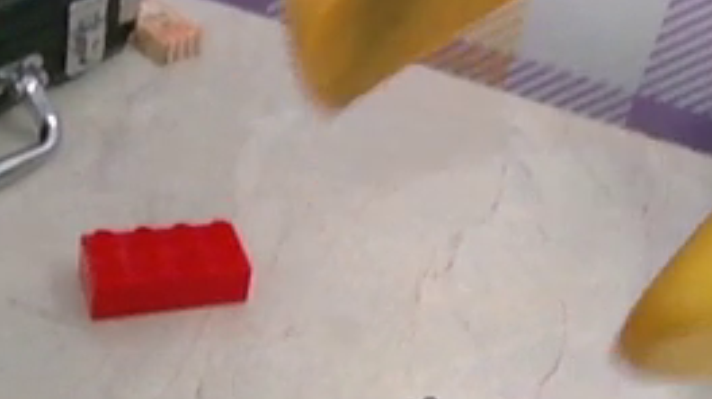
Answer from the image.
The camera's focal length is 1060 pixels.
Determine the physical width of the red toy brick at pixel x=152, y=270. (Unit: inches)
About 1.3 in.

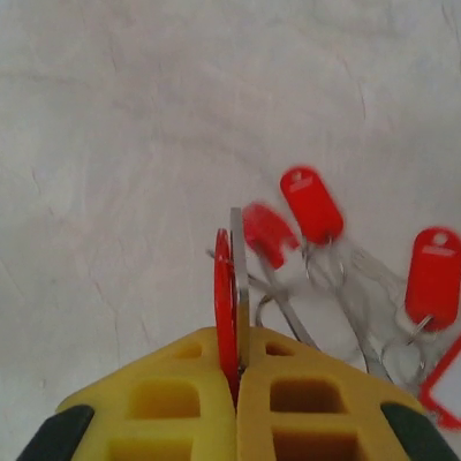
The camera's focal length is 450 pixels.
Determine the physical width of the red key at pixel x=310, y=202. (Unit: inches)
About 0.8 in.

